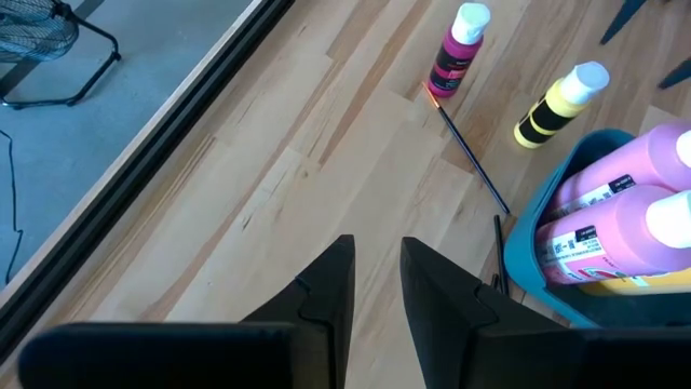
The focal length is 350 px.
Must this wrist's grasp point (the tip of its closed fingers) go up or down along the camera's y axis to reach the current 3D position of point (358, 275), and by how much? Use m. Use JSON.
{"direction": "down", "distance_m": 0.051}

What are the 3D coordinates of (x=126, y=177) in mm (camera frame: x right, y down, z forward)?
(-207, -18, 325)

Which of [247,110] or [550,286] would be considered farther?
[247,110]

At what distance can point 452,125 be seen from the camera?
363mm

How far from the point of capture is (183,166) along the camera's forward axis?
34.6 cm

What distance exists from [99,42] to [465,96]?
1642mm

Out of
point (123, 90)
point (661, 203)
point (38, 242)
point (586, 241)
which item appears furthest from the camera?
point (123, 90)

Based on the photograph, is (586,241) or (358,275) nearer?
(586,241)

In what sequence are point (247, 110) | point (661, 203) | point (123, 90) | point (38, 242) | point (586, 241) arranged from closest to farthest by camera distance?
point (661, 203), point (586, 241), point (247, 110), point (38, 242), point (123, 90)

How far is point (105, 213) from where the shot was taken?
31.6cm

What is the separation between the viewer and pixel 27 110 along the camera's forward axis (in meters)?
1.33

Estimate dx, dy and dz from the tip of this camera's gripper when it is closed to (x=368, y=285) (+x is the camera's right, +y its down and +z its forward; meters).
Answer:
(0.009, 0.060, 0.205)

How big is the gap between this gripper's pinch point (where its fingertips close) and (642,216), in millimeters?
170

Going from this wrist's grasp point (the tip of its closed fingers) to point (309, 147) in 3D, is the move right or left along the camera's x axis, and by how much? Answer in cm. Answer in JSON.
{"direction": "left", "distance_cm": 4.9}

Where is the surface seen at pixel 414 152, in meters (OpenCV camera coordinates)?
(0.067, -0.045, 0.355)

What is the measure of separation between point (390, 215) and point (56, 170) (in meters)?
1.44

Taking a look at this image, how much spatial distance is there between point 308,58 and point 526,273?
304 mm

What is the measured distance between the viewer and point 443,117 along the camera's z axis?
14.46 inches

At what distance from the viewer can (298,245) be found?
0.32 meters

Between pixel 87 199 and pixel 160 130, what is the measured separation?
0.296 feet

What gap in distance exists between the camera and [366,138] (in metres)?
0.36

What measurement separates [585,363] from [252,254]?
309 mm

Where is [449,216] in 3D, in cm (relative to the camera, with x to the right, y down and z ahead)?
(9.8, 1.9, 33.5)

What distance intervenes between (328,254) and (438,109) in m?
0.32

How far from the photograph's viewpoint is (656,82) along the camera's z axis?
0.39 meters

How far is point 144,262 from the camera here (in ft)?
1.04

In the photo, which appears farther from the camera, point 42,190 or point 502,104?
point 42,190
